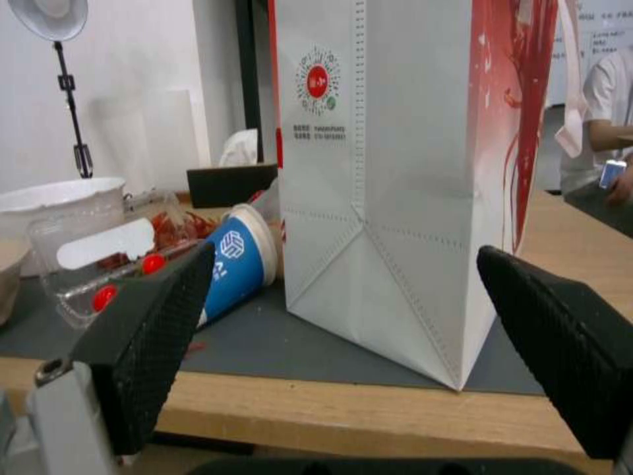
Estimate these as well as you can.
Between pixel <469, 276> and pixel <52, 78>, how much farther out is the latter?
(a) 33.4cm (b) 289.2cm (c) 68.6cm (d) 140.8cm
c
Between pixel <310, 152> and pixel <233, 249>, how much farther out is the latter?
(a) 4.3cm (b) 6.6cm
b
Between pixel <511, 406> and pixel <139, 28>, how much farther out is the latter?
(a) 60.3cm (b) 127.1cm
a
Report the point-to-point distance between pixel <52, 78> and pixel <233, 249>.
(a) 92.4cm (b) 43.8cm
a
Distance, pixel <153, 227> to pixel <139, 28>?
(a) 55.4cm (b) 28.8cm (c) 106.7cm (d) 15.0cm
a
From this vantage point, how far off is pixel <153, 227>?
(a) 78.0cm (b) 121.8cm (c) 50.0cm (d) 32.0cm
c
